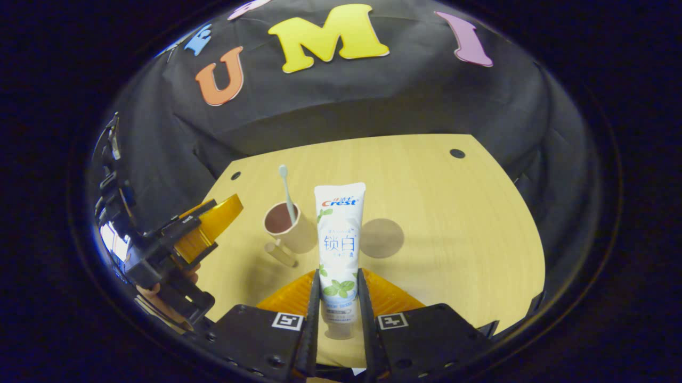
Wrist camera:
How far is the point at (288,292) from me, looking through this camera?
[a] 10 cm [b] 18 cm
[a]
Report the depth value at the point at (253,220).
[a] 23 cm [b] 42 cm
[b]
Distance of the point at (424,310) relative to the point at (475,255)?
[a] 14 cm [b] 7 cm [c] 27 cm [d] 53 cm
[c]
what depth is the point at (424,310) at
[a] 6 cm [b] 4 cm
[a]
